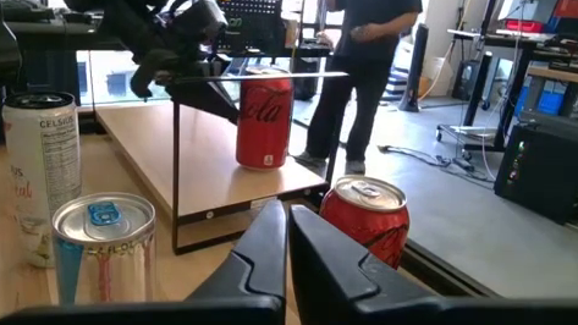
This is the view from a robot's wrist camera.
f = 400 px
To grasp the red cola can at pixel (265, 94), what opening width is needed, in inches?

2.4 in.

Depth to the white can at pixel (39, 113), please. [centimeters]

31.2 cm.

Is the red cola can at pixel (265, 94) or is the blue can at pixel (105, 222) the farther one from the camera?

The red cola can.

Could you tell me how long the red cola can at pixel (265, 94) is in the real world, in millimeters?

109 mm.

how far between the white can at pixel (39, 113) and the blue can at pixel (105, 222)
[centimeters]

15.6 cm.

